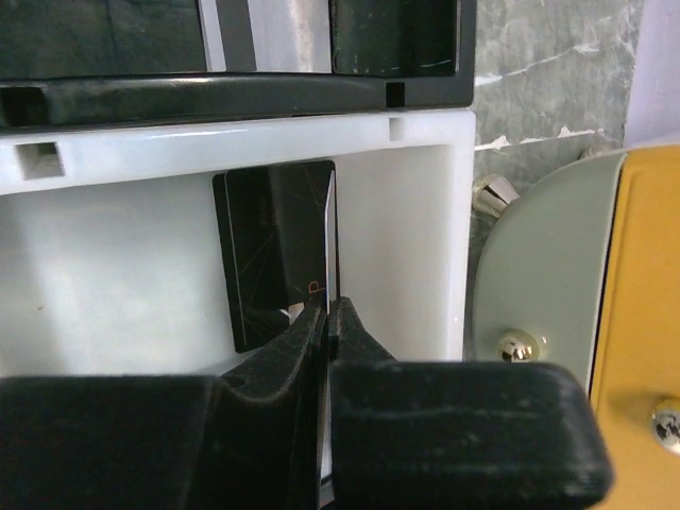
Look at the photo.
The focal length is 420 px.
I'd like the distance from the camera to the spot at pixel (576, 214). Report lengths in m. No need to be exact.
About 0.19 meters.
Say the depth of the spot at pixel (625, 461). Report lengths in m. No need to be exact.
It's 0.20 meters away.
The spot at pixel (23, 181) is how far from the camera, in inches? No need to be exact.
The camera is 3 inches from the spot at pixel (23, 181).
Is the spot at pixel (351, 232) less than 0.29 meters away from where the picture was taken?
Yes
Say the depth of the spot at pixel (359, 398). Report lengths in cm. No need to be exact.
I'd estimate 3 centimeters.
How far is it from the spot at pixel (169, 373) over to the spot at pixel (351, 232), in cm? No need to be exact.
10 centimeters
